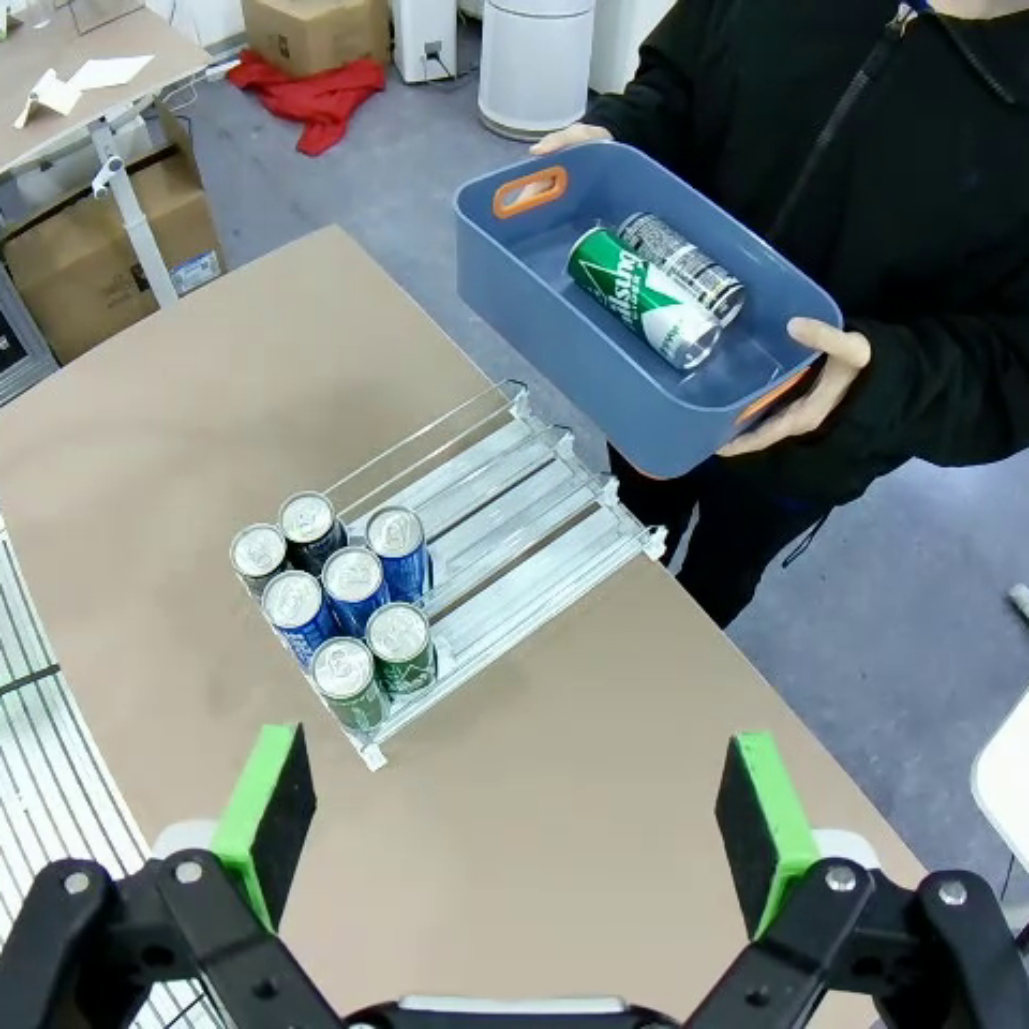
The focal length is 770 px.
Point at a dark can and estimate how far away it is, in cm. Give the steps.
Position in the image: (397, 633)
Endpoints: (375, 658), (430, 639)
Span in the image = sqrt((430 - 375)**2 + (658 - 639)**2) = 58 px
Physical span ~ 4.7 cm
Distance from the camera = focal length * physical span / span in the image = 770 * 4.7 / 58 = 62.4 cm
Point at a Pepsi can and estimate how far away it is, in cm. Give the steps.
Position in the image: (354, 577)
Endpoints: (342, 549), (369, 617)
Span in the image = sqrt((369 - 342)**2 + (617 - 549)**2) = 73 px
Physical span ~ 6.2 cm
Distance from the camera = focal length * physical span / span in the image = 770 * 6.2 / 73 = 65.4 cm
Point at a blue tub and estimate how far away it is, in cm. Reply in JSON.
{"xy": [667, 419], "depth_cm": 50.8}
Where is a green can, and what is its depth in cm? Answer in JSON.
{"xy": [648, 301], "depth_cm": 57.3}
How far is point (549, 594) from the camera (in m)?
0.784
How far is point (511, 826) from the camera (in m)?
0.680
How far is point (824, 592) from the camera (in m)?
1.801
